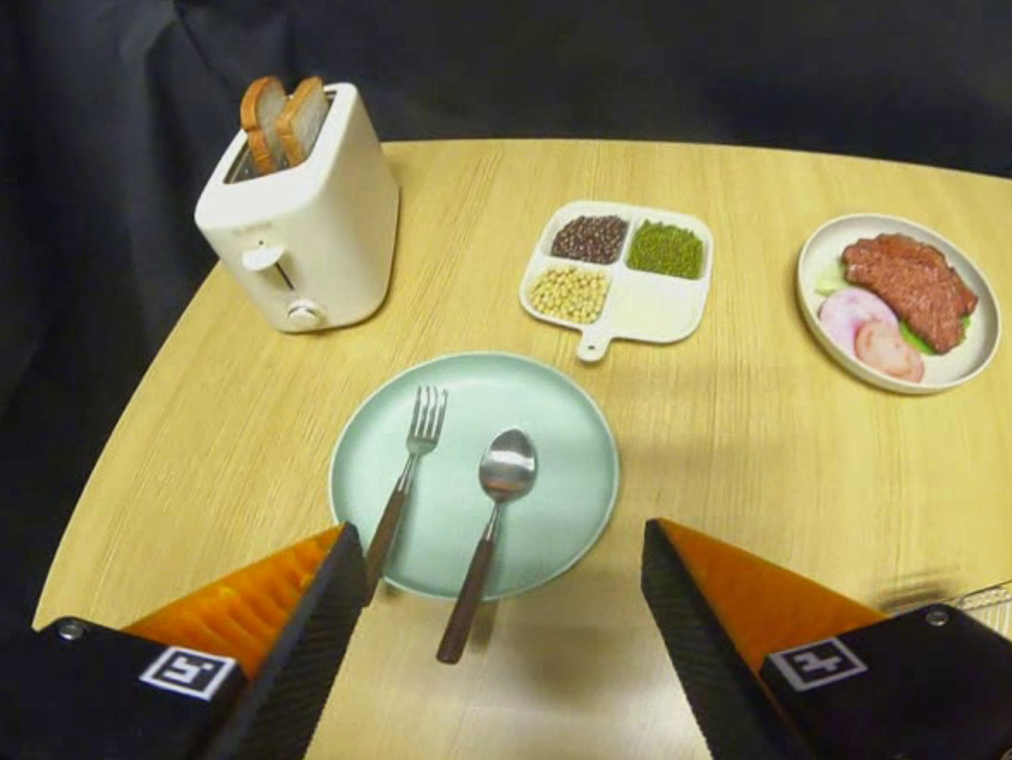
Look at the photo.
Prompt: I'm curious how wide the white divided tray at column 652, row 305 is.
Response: around 0.163 metres

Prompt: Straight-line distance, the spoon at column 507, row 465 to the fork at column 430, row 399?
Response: around 0.087 metres

